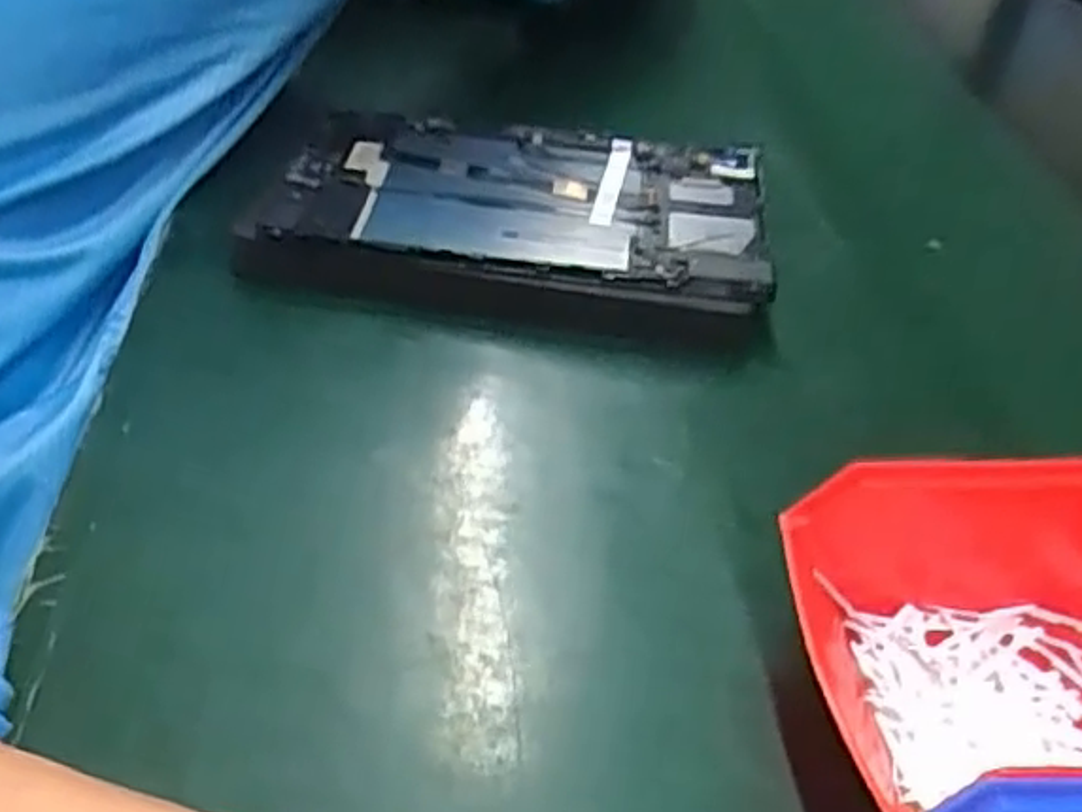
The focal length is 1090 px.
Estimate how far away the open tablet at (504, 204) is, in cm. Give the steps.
Opposite edges: (236, 224), (772, 261)
Actual size ~ 27.6 cm
Apparent size = sqrt((772 - 236)**2 + (261 - 224)**2) = 537 px
Depth = focal length * actual size / apparent size = 1090 * 27.6 / 537 = 56.0 cm
